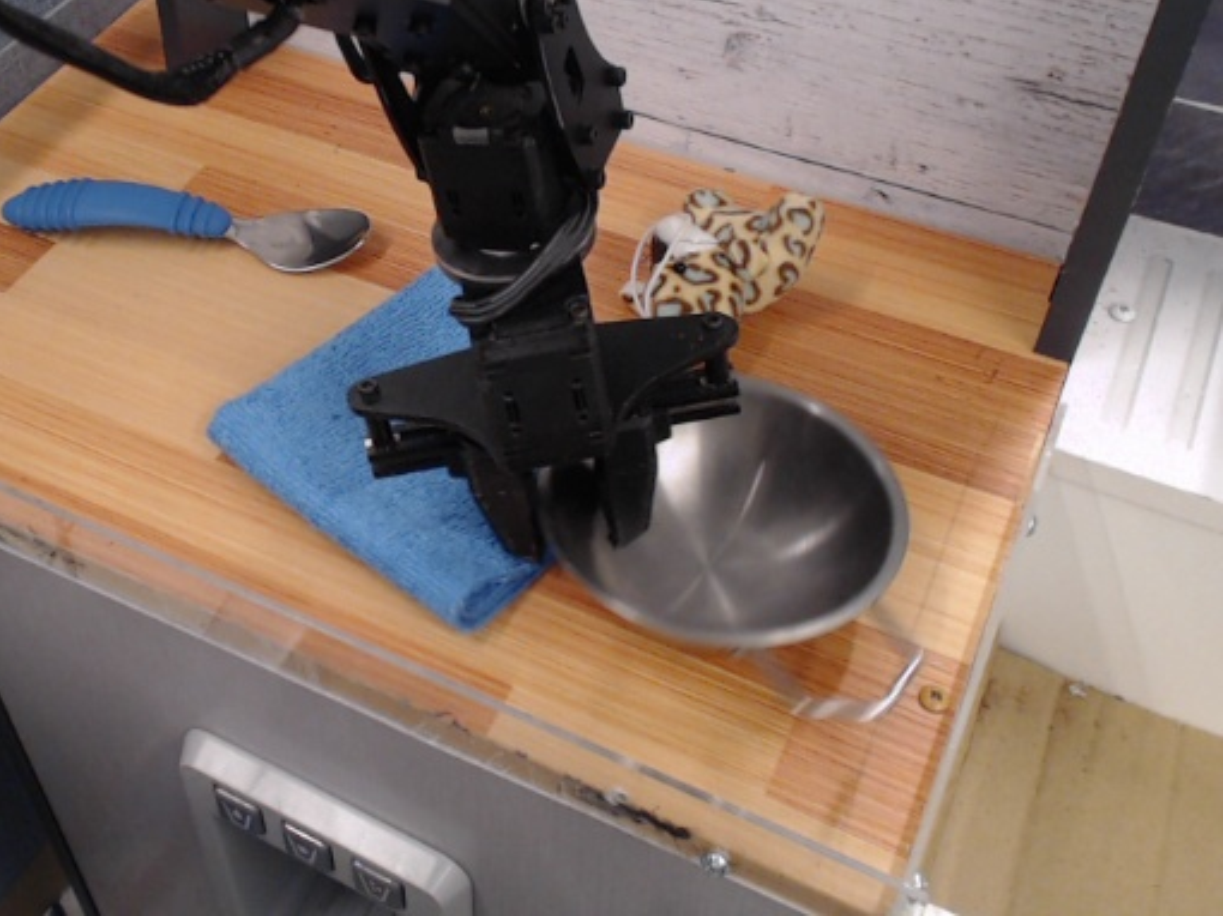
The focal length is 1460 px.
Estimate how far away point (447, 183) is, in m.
0.338
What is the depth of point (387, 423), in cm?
39.1
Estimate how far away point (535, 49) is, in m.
0.303
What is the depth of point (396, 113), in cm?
33.4
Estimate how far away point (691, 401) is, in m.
0.390
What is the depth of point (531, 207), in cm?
33.4
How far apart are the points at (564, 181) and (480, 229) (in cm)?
2.3
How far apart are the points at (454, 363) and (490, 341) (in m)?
0.057
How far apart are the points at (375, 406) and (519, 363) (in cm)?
5.9
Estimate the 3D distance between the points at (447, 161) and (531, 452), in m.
0.074
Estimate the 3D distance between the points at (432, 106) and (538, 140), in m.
0.028
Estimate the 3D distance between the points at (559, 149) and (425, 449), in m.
0.100
